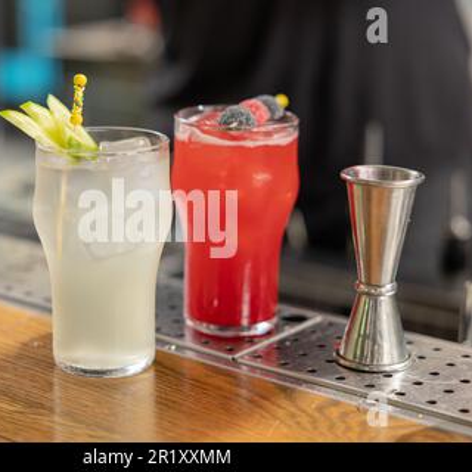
Q1. Report the depth value at the stainless steel jigger at (376, 266). Answer in centimeters. Digits only.
A1. 100.2

Q2. What's the distance to the glass base at (106, 370) from the camera position, in centimeters? Digits only.
A2. 101.1

Q3. How far off is the rim of glass at (117, 152) from whoever took this picture, in centimeters? Digits only.
A3. 98.1

